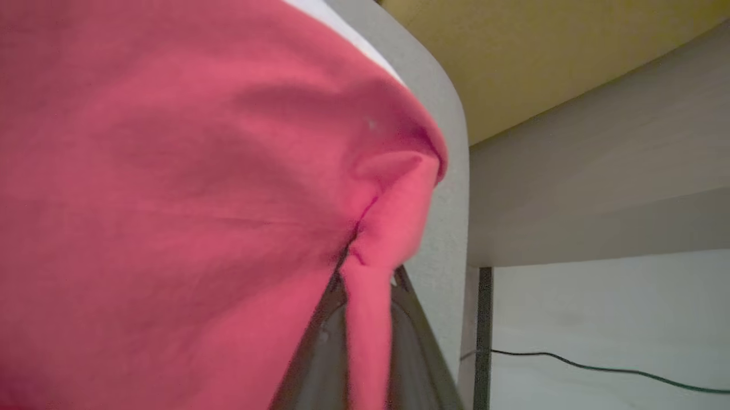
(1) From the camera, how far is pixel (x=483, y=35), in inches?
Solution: 13.7 inches.
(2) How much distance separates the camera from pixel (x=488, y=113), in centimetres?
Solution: 47.9 centimetres.
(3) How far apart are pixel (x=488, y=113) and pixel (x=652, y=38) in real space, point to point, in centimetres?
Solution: 21.6 centimetres.
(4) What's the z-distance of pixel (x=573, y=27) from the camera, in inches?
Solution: 12.8 inches.
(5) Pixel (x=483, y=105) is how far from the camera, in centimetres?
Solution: 46.2 centimetres.
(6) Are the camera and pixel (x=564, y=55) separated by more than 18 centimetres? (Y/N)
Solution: Y.
